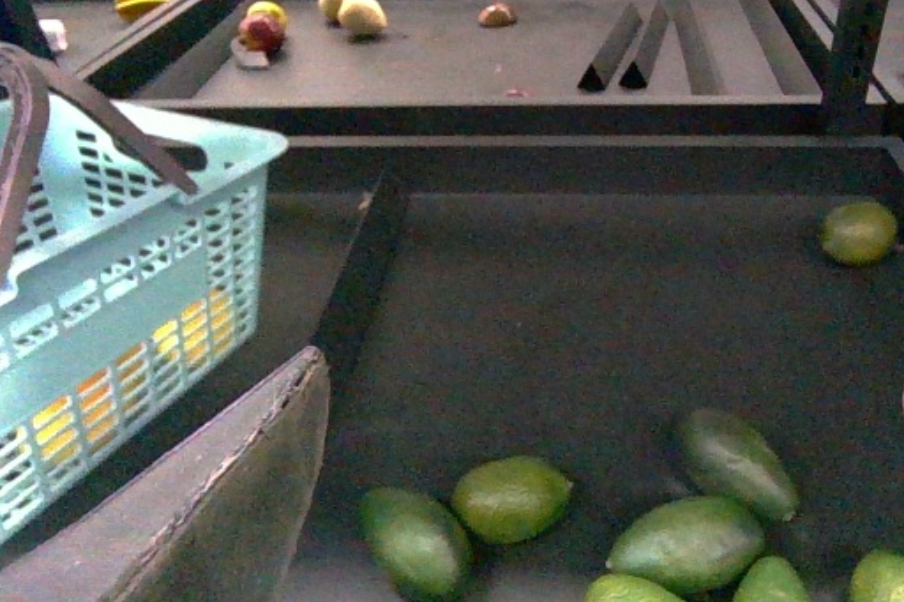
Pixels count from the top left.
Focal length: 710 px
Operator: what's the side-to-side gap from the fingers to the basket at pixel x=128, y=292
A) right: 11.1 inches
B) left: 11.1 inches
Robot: B
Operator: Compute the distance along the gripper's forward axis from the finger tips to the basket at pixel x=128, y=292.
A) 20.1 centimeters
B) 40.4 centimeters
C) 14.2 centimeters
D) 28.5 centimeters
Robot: D
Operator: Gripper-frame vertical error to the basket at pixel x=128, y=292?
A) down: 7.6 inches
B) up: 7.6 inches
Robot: A
